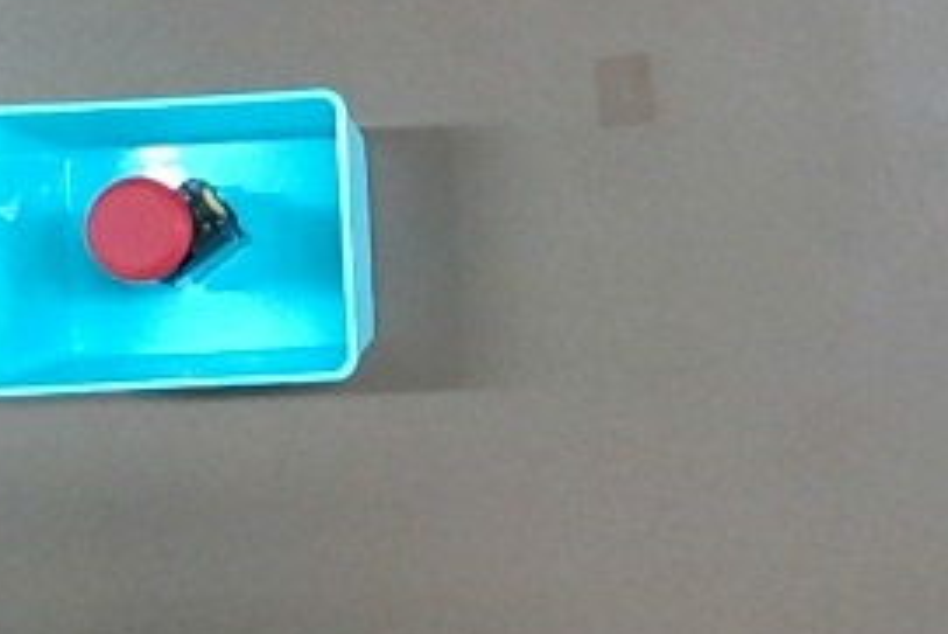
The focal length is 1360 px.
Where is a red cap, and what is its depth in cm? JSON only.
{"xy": [138, 225], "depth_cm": 49.5}
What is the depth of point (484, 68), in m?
0.576
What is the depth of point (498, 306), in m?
0.575
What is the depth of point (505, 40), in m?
0.576
